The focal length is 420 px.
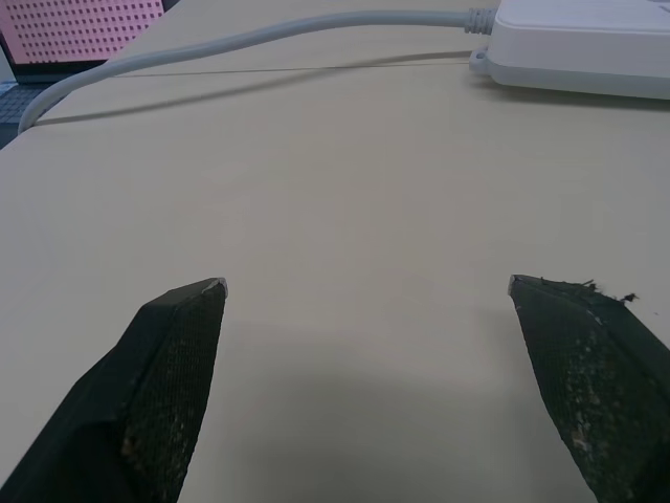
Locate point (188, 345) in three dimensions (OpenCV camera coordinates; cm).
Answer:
(-2.7, 1.7, 7.7)

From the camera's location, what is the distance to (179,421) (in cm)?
7.2

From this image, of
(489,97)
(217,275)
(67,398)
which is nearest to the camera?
(67,398)

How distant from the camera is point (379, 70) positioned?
241 mm

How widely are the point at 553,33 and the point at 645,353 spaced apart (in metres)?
0.17

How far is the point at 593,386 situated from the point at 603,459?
0.038ft

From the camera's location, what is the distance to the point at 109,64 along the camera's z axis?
0.24m

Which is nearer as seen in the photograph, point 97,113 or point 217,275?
point 217,275

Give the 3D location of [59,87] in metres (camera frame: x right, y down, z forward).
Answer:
(-0.162, -0.098, 0.239)

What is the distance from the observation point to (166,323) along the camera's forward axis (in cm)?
7.0

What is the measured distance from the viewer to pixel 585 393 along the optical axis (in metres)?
0.07

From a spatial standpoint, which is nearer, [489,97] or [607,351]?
[607,351]

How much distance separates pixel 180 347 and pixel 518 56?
0.20m

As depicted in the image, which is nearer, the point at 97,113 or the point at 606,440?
the point at 606,440

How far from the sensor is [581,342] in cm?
7.2

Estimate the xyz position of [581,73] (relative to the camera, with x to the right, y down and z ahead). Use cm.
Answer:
(11.2, -8.2, 18.5)

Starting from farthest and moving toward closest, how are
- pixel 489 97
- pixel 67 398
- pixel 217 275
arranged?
pixel 489 97 > pixel 217 275 > pixel 67 398

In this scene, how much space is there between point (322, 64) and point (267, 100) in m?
0.05

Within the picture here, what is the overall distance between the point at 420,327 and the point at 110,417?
0.08 metres

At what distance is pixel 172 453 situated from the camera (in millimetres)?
69

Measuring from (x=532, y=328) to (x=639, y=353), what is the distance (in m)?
0.03

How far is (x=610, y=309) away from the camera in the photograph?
0.229 ft

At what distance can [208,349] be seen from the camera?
0.292 ft
